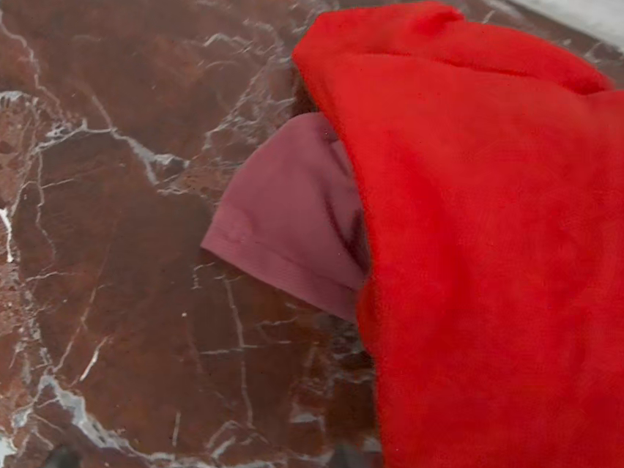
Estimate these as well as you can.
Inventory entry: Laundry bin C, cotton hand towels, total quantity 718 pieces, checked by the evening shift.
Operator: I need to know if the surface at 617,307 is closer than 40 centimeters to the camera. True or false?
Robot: True
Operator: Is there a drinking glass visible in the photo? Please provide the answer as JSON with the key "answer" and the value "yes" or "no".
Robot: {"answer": "no"}
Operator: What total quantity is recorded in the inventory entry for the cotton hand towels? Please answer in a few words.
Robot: 718 pieces
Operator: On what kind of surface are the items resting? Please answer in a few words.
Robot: A brown, marble-like surface with pale veins
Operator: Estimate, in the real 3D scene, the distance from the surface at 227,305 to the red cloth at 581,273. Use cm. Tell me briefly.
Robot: Around 14.3 centimeters, point to point.
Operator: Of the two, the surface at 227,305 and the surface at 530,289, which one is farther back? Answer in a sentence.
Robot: The surface at 227,305 is farther.
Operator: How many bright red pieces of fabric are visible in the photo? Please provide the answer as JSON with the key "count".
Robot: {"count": 1}
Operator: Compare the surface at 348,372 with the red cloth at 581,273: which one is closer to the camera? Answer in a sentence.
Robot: I'd say the red cloth at 581,273.
